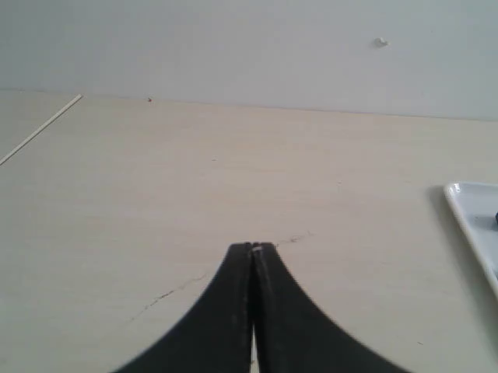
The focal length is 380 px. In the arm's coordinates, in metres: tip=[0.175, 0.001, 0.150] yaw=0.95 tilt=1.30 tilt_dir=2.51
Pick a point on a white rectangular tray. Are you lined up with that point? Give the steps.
White rectangular tray: pixel (472, 201)
Where the gripper would land if lowered straight down: below the image
Error right in the image ≈ 0.275 m
Error up in the image ≈ 0.272 m
Image right, in the arm's axes = (cos(yaw), sin(yaw)) = (cos(0.95), sin(0.95)) = (0.582, 0.813)
Image up, in the arm's axes = (-sin(yaw), cos(yaw)) = (-0.813, 0.582)
Move = error right · image right + error up · image up = 0.275 · (0.582, 0.813) + 0.272 · (-0.813, 0.582) = (-0.061, 0.382) m
Goal = tip + move = (0.175, 0.001) + (-0.061, 0.382) = (0.114, 0.383) m
Length of the move = √((-0.061)² + 0.382²) = 0.387 m
Lined up (within 0.02 m)? 0.387 ≥ 0.02, so no
